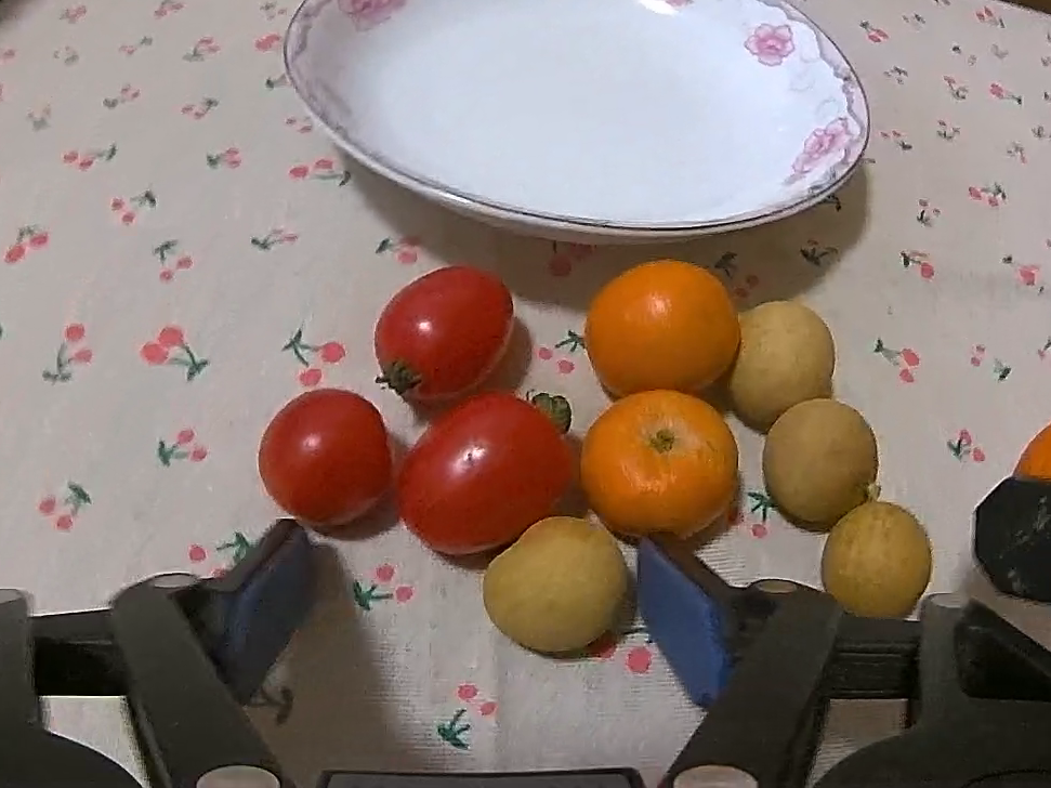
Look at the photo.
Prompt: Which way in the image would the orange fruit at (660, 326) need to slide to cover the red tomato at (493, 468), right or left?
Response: Left

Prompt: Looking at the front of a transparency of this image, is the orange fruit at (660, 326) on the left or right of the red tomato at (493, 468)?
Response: Right

